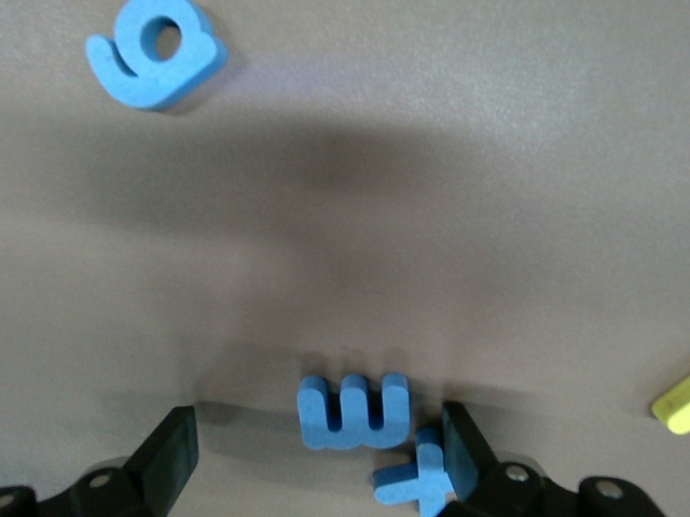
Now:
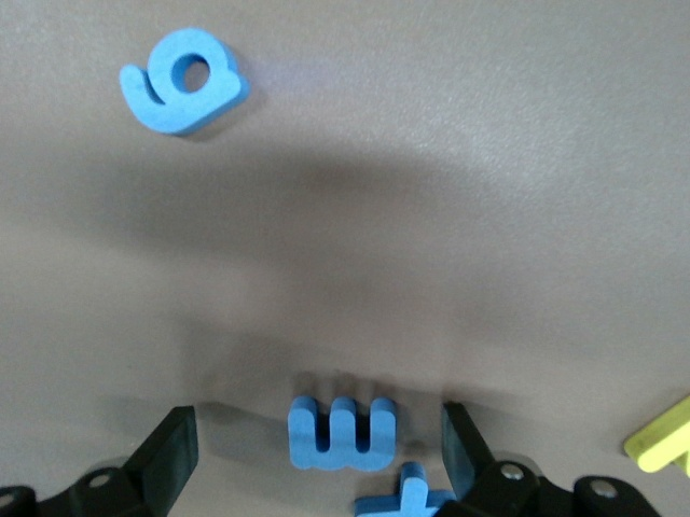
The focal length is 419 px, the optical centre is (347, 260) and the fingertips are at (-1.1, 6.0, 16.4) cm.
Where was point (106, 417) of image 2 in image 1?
[106, 414]
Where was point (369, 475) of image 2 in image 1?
[385, 450]
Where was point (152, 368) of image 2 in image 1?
[153, 358]
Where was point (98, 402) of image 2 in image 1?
[98, 398]
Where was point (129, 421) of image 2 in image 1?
[131, 417]
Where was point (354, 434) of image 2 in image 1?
[366, 412]
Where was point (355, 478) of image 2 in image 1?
[371, 454]
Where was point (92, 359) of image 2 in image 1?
[92, 352]
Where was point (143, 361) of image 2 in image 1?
[144, 351]
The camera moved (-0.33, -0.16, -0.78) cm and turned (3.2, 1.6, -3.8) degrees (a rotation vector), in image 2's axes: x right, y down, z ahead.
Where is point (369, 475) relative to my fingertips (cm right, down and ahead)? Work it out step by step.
In image 1: (385, 450)
Lens distortion: small
Without the rotation = (385, 450) rotated by (-3.2, -1.6, 3.8) degrees = (360, 480)
Parallax in x = 360 - 369 = -9 px, too small to triangulate
Depth by eye ~ 15.1 cm
Right of the camera = (x - centre x) * depth / focal length = (369 - 347) * 15.1 / 419 = 0.8 cm
Down from the camera = (y - centre y) * depth / focal length = (475 - 260) * 15.1 / 419 = 7.7 cm
Offset = (right, down, depth) - fingertips = (0.8, 7.7, 15.1) - (-1.1, 6.0, 16.4) = (1.9, 1.7, -1.3) cm
Would the fingertips close on that exact spot? maybe
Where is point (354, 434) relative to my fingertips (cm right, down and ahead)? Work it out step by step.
In image 1: (366, 412)
Lens distortion: small
Without the rotation = (366, 412) rotated by (-3.2, -1.6, 3.8) degrees = (343, 440)
Parallax in x = 343 - 354 = -11 px
Pixels from centre = 343 - 347 = -4 px
Depth = (focal length * move right - pixels from centre * move ahead) / parallax = (419 * (-0.33) - (-4) * (-0.78)) / (-11) = (-138.27 - 3.12) / (-11) = -141.39 / (-11) = 12.9 cm
Right of the camera = (x - centre x) * depth / focal length = (354 - 347) * 12.9 / 419 = 0.2 cm
Down from the camera = (y - centre y) * depth / focal length = (434 - 260) * 12.9 / 419 = 5.4 cm
Offset = (right, down, depth) - fingertips = (0.2, 5.4, 12.9) - (-1.1, 6.0, 16.4) = (1.3, -0.6, -3.5) cm
Would the fingertips close on that exact spot? maybe
